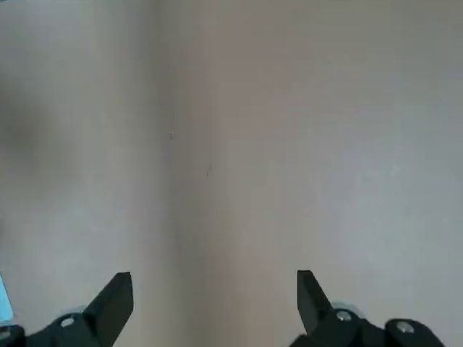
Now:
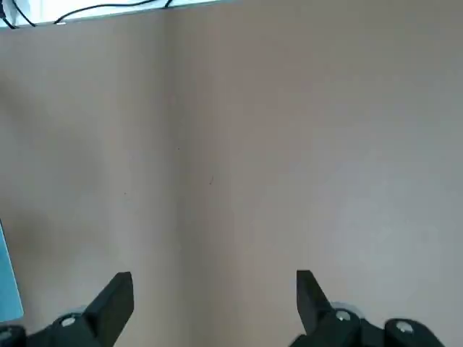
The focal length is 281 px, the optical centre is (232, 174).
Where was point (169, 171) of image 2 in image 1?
[161, 162]
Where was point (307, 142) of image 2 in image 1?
[311, 127]
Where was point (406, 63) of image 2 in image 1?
[425, 35]
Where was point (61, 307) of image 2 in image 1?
[52, 307]
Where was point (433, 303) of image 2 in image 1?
[446, 297]
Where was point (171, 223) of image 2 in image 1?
[164, 218]
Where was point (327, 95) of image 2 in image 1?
[334, 74]
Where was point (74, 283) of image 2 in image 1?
[64, 282]
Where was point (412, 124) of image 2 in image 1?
[429, 105]
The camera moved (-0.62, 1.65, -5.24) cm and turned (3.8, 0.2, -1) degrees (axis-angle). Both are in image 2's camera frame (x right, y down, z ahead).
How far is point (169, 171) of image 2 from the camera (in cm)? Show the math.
Same point in image 1: (161, 162)
Lens distortion: small
Corrected for the turn = (161, 162) rotated by (-3.8, -0.2, 1) degrees = (160, 179)
Parallax in x = 160 - 169 = -9 px, too small to triangulate
Depth ~ 60.9 cm
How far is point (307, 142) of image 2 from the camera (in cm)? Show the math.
Same point in image 1: (311, 127)
Lens distortion: small
Corrected for the turn = (311, 127) rotated by (-3.8, -0.2, 1) degrees = (310, 147)
Parallax in y = 147 - 142 = 5 px, too small to triangulate
Depth ~ 60.0 cm
